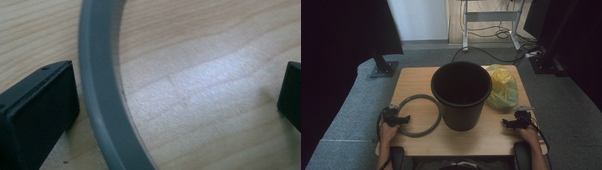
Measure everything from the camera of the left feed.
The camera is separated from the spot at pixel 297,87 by 7.3 cm.
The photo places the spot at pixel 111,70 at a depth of 8.7 cm.
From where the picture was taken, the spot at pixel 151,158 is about 8.9 cm away.
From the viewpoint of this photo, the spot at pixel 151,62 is 10.4 cm away.
